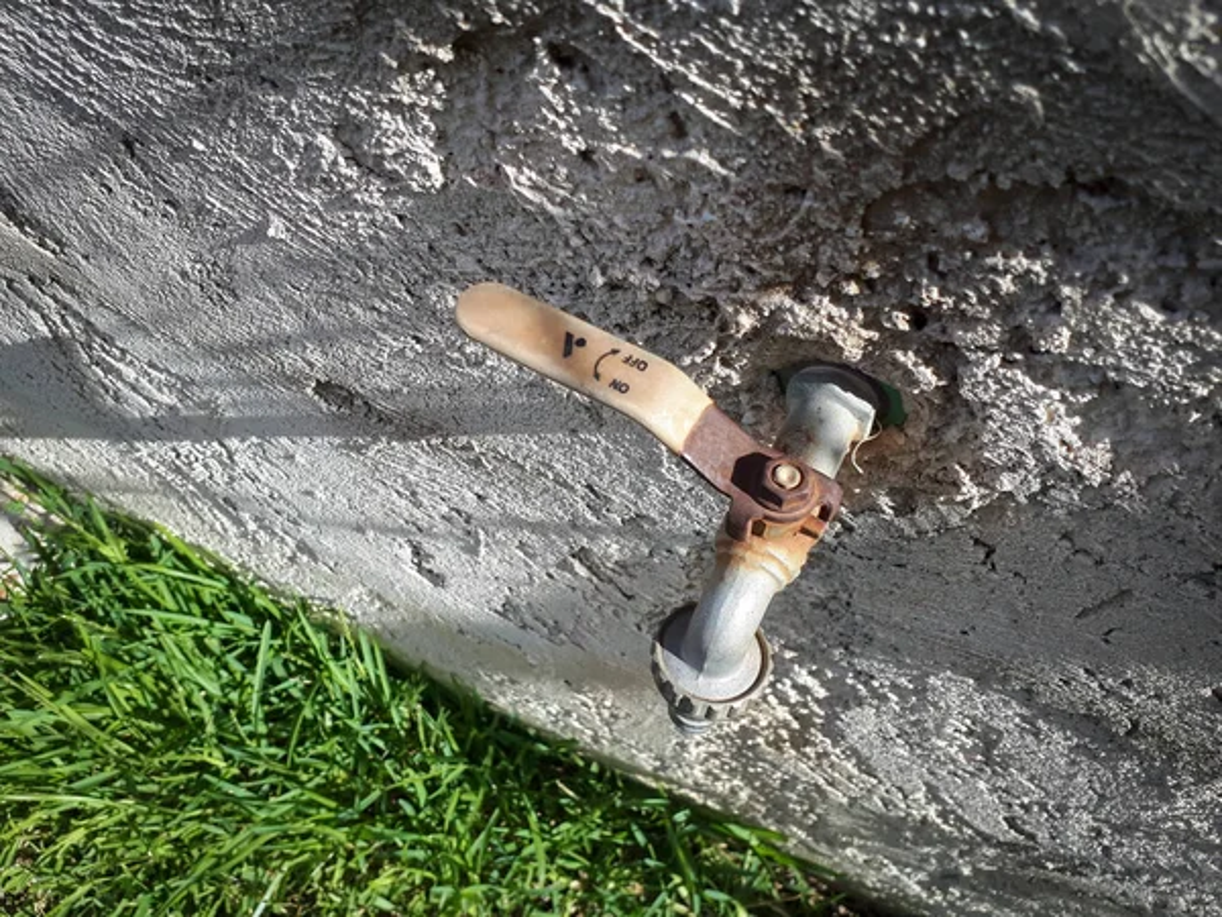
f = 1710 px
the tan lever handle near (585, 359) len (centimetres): 7
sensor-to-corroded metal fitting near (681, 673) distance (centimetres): 51
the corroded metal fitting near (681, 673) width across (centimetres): 3
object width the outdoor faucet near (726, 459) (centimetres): 9
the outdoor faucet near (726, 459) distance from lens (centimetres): 45
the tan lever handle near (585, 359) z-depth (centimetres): 44
